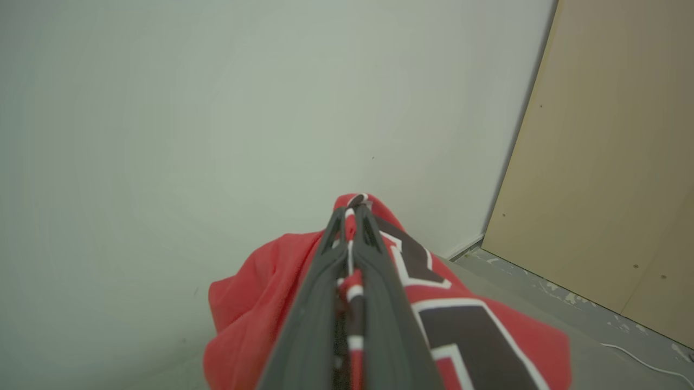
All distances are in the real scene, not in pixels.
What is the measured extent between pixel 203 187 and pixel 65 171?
6.17 inches

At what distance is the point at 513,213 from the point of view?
115.0 cm

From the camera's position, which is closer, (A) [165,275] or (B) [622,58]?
(A) [165,275]

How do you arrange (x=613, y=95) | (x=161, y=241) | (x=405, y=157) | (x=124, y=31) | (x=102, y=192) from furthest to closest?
1. (x=613, y=95)
2. (x=405, y=157)
3. (x=161, y=241)
4. (x=102, y=192)
5. (x=124, y=31)

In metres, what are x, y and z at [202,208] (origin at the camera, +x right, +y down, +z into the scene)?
(-0.227, 0.003, 0.412)

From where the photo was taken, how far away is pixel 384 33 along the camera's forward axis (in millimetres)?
546

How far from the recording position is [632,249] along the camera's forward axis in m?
0.90

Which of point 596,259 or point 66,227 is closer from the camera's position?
point 66,227

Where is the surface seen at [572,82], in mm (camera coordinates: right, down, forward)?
(836, -457, 911)

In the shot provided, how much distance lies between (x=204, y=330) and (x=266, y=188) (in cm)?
29.1

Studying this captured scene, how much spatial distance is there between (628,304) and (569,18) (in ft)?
3.58

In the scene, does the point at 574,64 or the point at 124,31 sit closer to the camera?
the point at 124,31

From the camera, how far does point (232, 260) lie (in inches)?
18.80

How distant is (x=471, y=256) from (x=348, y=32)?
1.11m

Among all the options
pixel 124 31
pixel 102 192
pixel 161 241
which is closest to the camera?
pixel 124 31

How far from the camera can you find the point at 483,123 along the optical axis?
3.211ft

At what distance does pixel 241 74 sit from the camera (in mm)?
390

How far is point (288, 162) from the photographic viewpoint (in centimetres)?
49.1

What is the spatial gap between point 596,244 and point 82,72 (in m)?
1.48

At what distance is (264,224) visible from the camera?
0.50m

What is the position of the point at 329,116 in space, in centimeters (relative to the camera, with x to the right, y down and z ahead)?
(-3.1, -18.0, 52.3)

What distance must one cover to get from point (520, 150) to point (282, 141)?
41.59 inches

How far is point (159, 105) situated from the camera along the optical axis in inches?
13.16
